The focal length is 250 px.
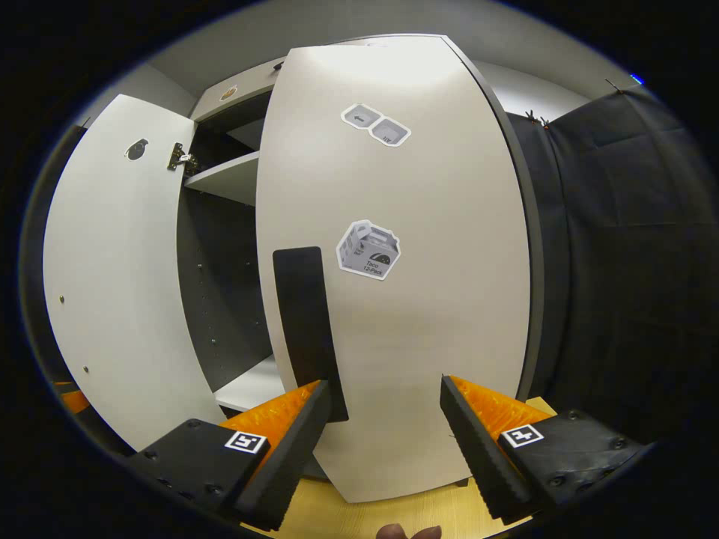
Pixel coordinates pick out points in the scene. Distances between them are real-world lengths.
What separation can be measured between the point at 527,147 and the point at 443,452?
123.8cm

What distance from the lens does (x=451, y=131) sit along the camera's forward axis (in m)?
0.21

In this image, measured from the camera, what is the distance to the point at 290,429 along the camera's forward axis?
0.08 metres

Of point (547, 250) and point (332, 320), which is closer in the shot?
point (332, 320)

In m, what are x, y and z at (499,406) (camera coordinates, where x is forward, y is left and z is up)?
(0.083, -0.066, -0.076)

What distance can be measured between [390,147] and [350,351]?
0.770 feet

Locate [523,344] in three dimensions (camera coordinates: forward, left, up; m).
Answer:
(0.209, -0.180, -0.094)

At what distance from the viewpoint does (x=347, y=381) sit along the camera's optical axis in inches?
8.93

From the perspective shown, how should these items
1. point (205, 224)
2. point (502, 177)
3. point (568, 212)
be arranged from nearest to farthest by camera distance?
point (502, 177) → point (205, 224) → point (568, 212)

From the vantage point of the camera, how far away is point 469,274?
212 mm

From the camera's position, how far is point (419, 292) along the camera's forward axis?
217 mm

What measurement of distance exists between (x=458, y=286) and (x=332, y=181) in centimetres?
16.6

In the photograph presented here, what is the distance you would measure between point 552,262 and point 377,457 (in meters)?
0.98

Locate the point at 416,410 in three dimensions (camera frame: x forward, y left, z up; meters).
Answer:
(0.223, -0.061, -0.181)

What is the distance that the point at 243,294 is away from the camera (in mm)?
513

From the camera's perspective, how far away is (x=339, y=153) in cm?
21.5

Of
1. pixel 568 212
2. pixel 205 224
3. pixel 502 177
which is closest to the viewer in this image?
pixel 502 177

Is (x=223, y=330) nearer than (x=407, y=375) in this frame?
No

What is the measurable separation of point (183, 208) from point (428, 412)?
50.9 centimetres

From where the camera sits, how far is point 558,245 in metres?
0.74

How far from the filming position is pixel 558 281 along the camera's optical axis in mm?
746

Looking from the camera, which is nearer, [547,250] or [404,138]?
[404,138]

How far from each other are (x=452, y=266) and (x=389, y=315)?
79 millimetres
